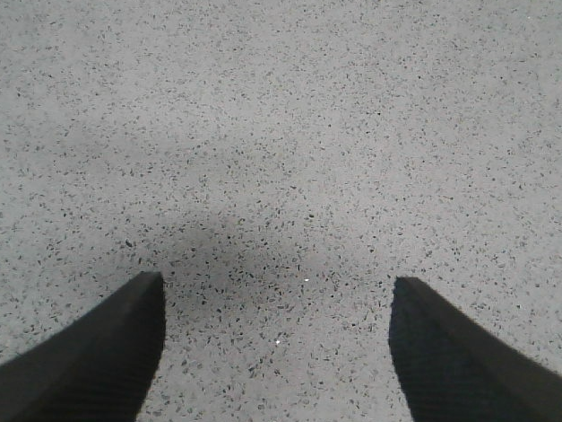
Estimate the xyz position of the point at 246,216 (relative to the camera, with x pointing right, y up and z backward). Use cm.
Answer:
(-2.2, -0.4, -29.0)

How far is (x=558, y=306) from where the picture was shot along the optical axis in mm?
287

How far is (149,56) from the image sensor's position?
1.101 feet

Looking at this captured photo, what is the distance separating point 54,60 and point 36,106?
41 millimetres

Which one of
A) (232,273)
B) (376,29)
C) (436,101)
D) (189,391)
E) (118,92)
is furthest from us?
(376,29)

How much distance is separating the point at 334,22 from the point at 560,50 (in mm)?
195

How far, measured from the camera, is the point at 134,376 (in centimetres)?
9.1

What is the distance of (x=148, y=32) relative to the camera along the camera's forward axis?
344 millimetres

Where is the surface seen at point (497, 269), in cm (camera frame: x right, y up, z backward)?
(14.2, -3.8, -29.2)

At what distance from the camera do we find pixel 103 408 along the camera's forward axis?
3.02 inches

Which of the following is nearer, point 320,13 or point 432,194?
point 432,194

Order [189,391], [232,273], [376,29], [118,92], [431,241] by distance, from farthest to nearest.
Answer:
[376,29] → [118,92] → [431,241] → [232,273] → [189,391]

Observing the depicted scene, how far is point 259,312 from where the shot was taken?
0.266 metres

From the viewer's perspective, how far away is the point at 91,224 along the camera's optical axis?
27.9cm

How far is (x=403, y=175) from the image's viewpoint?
1.030 ft

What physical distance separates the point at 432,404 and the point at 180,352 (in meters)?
0.193

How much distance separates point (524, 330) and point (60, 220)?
0.975ft

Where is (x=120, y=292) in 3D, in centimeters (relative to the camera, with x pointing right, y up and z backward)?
(-3.5, -1.8, -9.7)

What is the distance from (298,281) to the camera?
0.276 meters

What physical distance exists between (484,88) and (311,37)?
144 millimetres

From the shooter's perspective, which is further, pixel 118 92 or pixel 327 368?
pixel 118 92

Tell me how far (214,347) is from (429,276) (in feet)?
0.464

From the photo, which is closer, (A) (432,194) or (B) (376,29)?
(A) (432,194)
